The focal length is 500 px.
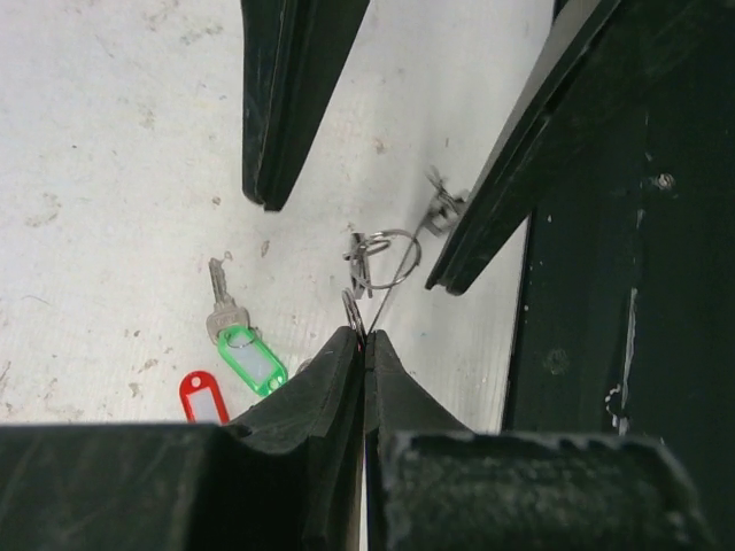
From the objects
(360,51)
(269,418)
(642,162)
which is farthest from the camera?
(360,51)

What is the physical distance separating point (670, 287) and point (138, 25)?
0.387 meters

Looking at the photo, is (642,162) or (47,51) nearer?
(642,162)

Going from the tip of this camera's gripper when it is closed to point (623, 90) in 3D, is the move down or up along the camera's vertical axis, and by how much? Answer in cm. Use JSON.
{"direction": "up", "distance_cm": 5.0}

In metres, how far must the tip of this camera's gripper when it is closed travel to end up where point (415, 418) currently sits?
0.070

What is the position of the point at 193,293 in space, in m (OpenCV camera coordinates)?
(-0.106, 0.011, 0.306)

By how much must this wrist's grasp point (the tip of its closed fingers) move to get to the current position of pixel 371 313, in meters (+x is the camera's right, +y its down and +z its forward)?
(0.004, 0.004, 0.148)

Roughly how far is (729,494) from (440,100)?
11.27 inches

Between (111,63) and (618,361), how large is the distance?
378 millimetres

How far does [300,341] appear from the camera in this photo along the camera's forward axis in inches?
11.68

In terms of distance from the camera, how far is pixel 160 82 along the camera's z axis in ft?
1.101

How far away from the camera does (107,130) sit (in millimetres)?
331

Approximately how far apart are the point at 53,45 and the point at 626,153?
0.389 m

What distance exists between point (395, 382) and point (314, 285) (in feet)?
0.687

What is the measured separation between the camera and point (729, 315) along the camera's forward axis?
0.285 m

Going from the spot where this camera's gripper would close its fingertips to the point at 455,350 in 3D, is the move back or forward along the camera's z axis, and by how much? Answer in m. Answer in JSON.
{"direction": "forward", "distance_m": 0.141}

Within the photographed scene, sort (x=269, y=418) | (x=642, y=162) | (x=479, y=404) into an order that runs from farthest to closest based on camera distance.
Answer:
(x=642, y=162)
(x=479, y=404)
(x=269, y=418)

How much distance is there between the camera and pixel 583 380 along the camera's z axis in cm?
28.3

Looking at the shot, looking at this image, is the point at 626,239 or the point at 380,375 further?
the point at 626,239

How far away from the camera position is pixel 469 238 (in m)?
0.106

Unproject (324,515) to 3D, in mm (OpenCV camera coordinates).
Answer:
(-6, 33, 69)

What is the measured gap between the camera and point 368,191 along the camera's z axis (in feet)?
1.026

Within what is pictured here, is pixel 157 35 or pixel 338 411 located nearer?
pixel 338 411

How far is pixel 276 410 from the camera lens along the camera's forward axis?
8.4cm

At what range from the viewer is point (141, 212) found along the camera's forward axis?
318 mm

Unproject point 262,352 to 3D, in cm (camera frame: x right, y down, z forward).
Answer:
(-6.1, 4.6, 29.3)

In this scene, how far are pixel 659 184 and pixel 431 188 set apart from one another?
0.465ft
